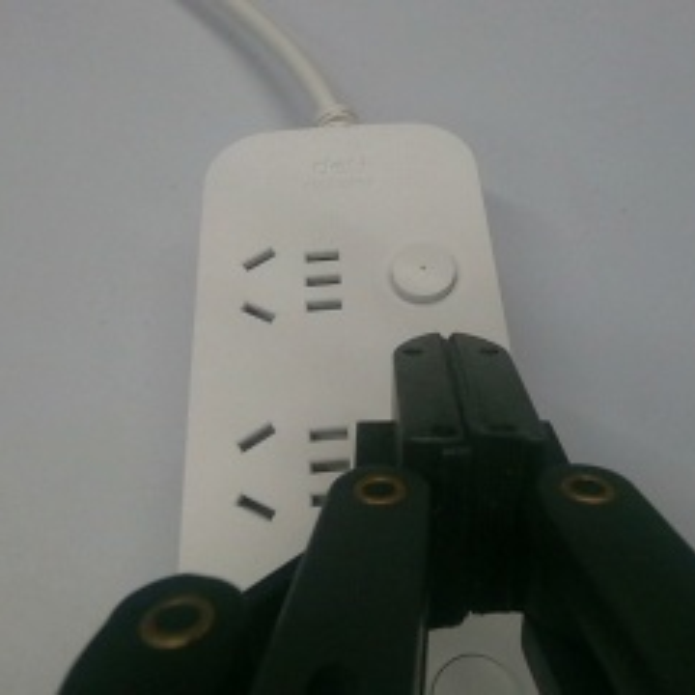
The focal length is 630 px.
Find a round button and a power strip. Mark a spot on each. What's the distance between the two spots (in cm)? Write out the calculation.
Round button: at (424, 264), depth ≈ 13.8 cm
Power strip: at (346, 256), depth ≈ 14.1 cm
Difference across the image ≈ 1.7 cm
Depth difference = 14.1 − 13.8 = 0.3 cm
Distance = √(difference across the image² + depth difference²) = √(1.7² + 0.3²) = 1.7 cm
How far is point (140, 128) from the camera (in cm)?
20.0
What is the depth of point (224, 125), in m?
0.20
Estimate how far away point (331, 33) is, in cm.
21.8
